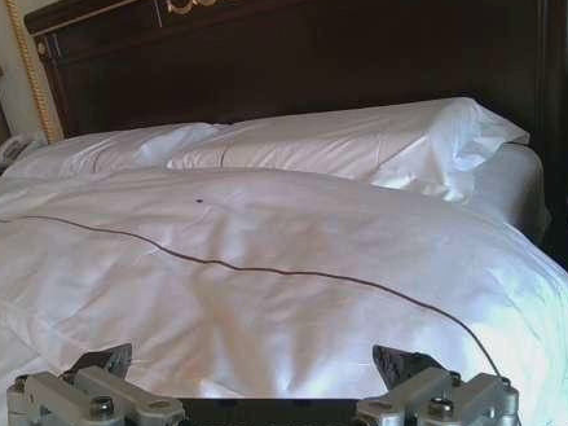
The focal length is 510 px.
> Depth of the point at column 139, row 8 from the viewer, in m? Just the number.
1.727
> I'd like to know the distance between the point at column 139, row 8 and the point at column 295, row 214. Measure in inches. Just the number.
54.3
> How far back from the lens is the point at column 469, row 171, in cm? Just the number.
96.0
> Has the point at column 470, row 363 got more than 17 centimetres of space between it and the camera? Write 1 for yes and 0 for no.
1
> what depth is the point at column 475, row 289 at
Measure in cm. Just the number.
47.1
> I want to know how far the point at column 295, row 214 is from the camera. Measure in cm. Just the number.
65.8
